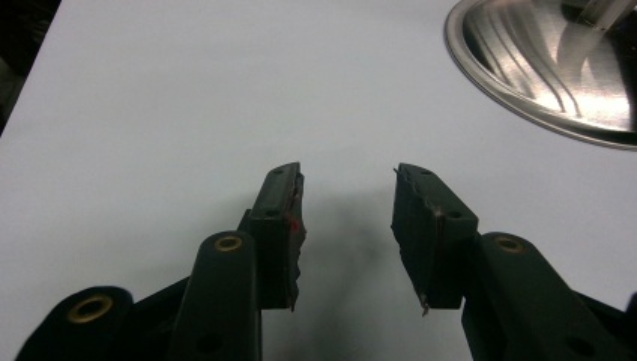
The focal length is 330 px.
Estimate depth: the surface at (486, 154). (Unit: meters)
Maybe 0.143 m.
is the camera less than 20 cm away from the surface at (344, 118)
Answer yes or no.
Yes.
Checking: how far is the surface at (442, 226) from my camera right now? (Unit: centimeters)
I'd say 6.7 cm.
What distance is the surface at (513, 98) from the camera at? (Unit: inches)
6.3 in or so.
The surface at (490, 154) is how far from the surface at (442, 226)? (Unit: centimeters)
Around 9.4 cm.
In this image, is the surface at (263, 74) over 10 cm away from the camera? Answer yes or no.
Yes.
